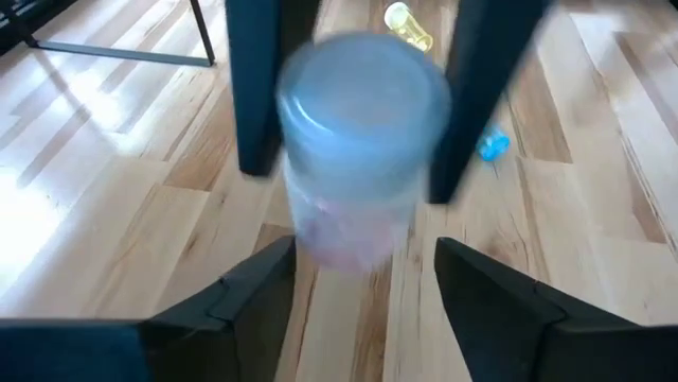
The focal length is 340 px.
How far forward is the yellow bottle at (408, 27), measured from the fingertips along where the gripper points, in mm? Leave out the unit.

301

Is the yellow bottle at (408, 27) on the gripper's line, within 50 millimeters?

no

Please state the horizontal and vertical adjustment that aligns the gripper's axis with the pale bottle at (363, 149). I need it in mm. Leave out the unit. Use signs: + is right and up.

[-5, +40]

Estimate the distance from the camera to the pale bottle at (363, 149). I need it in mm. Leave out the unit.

71

